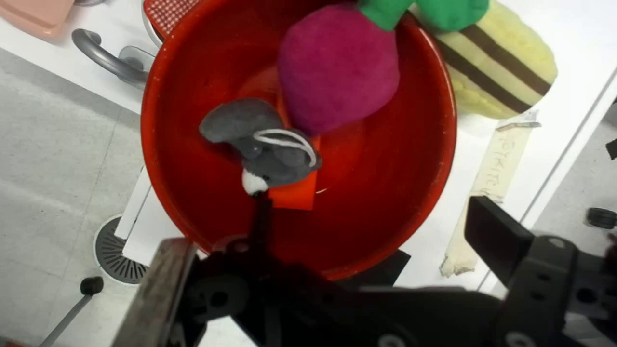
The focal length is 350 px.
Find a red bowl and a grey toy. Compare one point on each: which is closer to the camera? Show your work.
Red bowl: at (386, 154), depth ≈ 21.7 cm
Grey toy: at (281, 158), depth ≈ 18.6 cm
Depths: 18.6 < 21.7
Closer to the camera: grey toy
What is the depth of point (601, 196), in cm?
115.4
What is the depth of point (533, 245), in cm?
11.5
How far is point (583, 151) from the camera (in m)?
1.121
